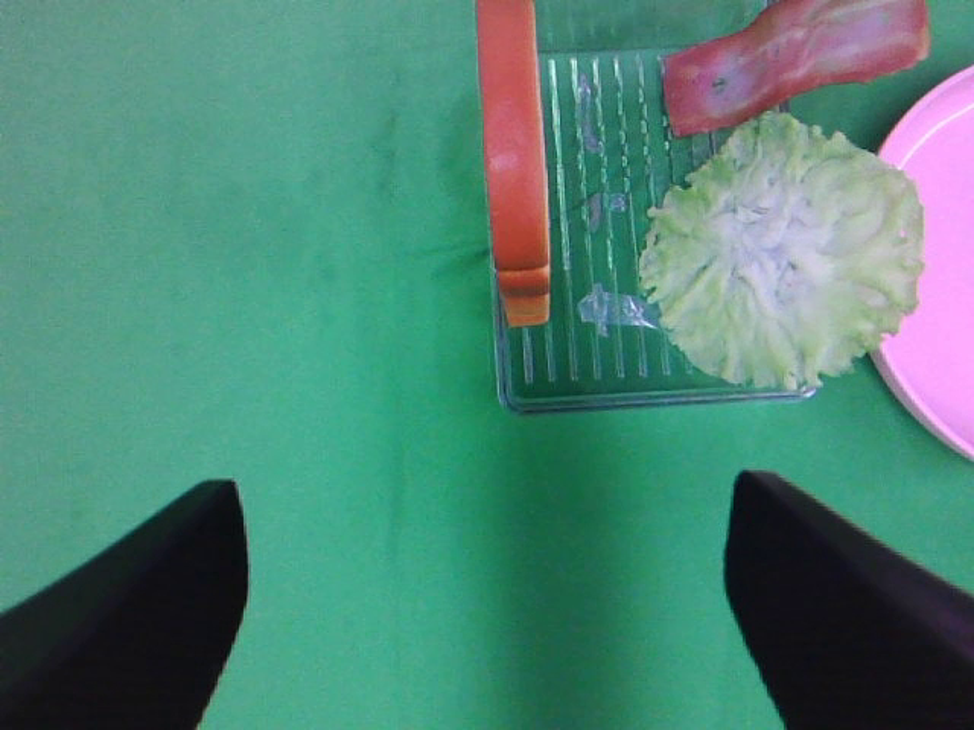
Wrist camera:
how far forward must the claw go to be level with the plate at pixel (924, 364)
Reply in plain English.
Approximately 0.222 m.
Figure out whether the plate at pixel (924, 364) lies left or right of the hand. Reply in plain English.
Right for the plate at pixel (924, 364).
